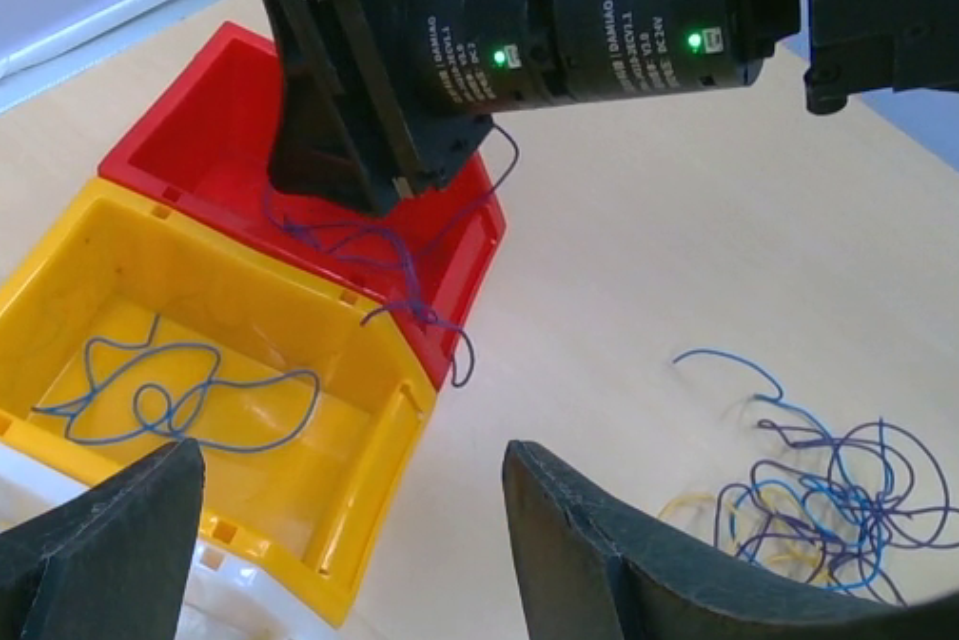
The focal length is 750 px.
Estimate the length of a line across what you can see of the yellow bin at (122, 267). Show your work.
True span ~ 17.9 cm
Edge pixels: (9, 278), (394, 486)
Apparent span = sqrt((394 - 9)**2 + (486 - 278)**2) = 438 px
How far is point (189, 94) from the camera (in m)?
0.356
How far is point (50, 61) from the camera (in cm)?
45.6
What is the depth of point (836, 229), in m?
0.533
